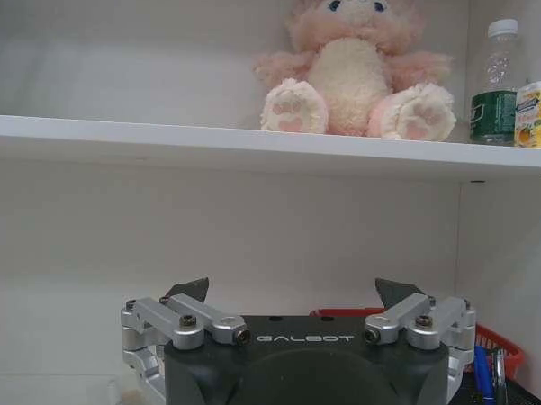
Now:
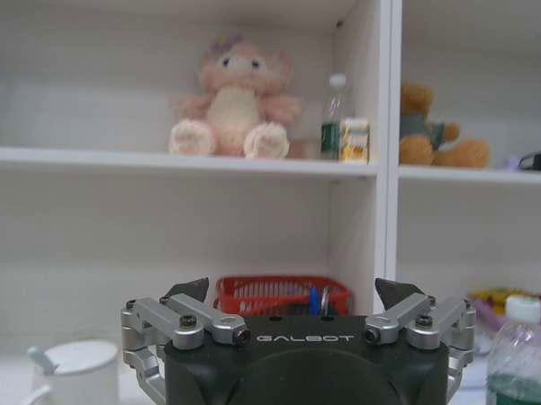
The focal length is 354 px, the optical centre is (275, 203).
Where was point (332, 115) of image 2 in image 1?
[495, 82]
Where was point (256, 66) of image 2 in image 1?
[380, 7]
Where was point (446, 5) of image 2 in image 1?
out of view
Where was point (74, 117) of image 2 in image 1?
[122, 89]
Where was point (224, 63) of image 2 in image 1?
[332, 7]
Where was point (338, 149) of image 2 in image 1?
[513, 132]
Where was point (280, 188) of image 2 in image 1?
[392, 189]
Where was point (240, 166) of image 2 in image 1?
[385, 151]
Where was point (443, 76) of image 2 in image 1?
out of view
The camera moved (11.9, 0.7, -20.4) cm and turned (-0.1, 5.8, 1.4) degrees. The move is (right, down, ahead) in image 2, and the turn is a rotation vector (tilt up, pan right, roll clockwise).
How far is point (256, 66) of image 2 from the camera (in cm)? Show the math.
In image 1: (380, 7)
Lens distortion: small
With the camera's turn undone = (380, 7) rotated by (0.1, -5.8, -1.4) degrees = (337, 9)
Disparity in x = 337 − 256 = 81 px
Pixels from centre = 337 − 275 = 62 px
Depth = (focal length × move right − pixels from centre × move ahead) ÷ disparity = (354 × 11.9 − 62 × (-20.4)) ÷ 81 = (4212.6 − (-1264.8)) ÷ 81 = 5477.4 ÷ 81 = 67.6 cm
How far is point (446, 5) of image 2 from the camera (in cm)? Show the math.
In image 1: out of view, so can't triangulate
Depth by eye ≈ 67.3 cm
